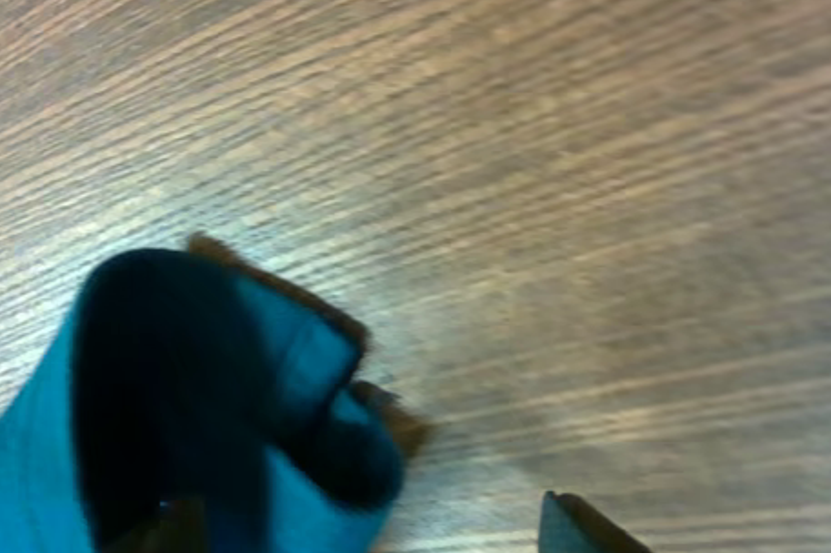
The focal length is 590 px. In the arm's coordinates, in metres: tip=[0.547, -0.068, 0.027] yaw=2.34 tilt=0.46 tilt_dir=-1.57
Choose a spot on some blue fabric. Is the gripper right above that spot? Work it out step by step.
Blue fabric: at (184, 401)
Spot straight below the gripper: (442, 445)
Gap right in the picture ≈ -0.059 m
Gap up in the picture ≈ 0.007 m
Picture right, in the arm's axes = (cos(yaw), sin(yaw)) = (cos(2.34), sin(2.34)) = (-0.696, 0.718)
Picture up, in the arm's axes = (-sin(yaw), cos(yaw)) = (-0.718, -0.696)
Move = gap right × picture right + gap up × picture up = -0.059 × (-0.696, 0.718) + 0.007 × (-0.718, -0.696) = (0.036, -0.047) m
New position = tip + move = (0.547, -0.068) + (0.036, -0.047) = (0.583, -0.115) m
Distance to move = √(0.036² + (-0.047)²) = 0.059 m
Lined up (within 0.02 m)? 0.059 ≥ 0.02, so no
